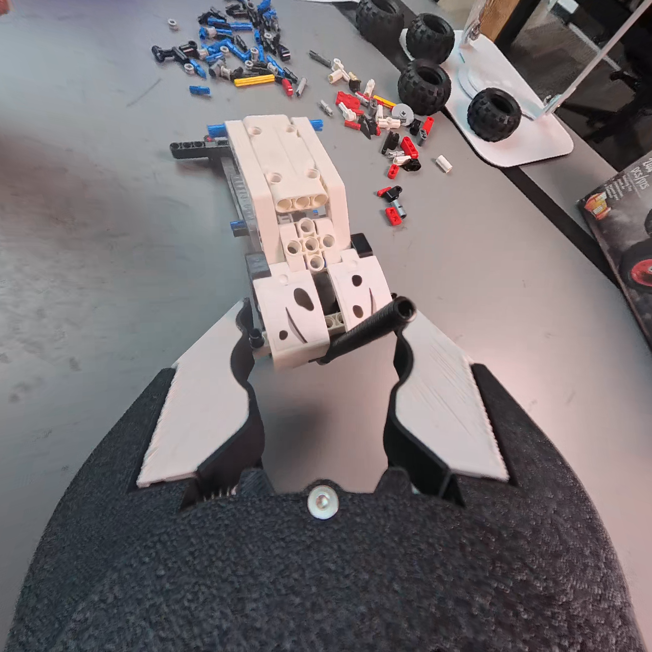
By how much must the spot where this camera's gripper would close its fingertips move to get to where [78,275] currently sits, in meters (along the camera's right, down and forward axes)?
(-0.149, -0.016, 0.012)

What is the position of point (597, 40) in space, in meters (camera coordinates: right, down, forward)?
(2.379, -2.508, 2.400)

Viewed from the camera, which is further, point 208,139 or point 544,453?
point 208,139

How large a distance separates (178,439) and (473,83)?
18.01 inches

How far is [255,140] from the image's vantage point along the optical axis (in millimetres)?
125

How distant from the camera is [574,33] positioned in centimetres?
238.4

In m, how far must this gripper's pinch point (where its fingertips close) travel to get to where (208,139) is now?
0.167

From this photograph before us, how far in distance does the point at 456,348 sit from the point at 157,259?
18.4 cm

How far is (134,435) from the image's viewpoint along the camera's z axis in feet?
0.221

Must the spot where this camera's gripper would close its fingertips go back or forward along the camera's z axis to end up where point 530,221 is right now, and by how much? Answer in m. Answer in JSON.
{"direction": "forward", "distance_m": 0.127}

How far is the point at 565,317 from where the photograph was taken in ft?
0.808

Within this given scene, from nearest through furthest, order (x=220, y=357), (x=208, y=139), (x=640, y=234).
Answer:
(x=220, y=357) < (x=208, y=139) < (x=640, y=234)

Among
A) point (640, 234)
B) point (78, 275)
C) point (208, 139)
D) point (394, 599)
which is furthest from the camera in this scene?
point (640, 234)

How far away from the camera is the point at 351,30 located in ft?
1.045

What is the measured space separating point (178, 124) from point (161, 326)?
0.170m

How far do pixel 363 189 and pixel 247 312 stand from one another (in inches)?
7.02

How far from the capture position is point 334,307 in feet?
0.416

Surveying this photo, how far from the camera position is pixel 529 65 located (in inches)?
77.88

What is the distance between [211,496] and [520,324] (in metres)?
0.257

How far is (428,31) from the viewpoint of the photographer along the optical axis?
0.299 metres

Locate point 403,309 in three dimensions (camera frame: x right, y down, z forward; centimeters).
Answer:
(2.4, -0.5, 8.3)

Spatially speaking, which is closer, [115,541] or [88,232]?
[115,541]

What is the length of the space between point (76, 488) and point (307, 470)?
120mm

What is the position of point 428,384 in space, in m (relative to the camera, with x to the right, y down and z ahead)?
(0.031, 0.018, 0.083)

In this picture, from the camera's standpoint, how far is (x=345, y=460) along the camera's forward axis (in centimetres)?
16.5

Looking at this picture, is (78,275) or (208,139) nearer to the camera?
(78,275)

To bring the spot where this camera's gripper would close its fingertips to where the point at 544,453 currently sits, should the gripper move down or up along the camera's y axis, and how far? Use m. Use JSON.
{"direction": "down", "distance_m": 0.045}
